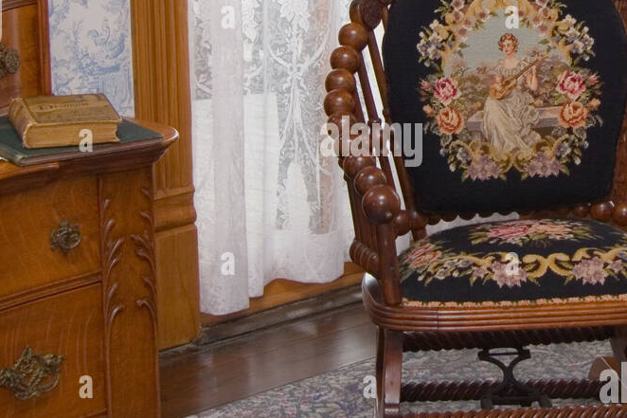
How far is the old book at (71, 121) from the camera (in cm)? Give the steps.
Opposite edges: (11, 124), (121, 118)
Real size: about 21.1 cm
Apparent size = sqrt((121 - 11)^2 + (124 - 118)^2) = 110 px
Focal length: about 1510 px
Distance from the camera = focal length * real size / apparent size = 1510 * 21.1 / 110 = 289.6 cm
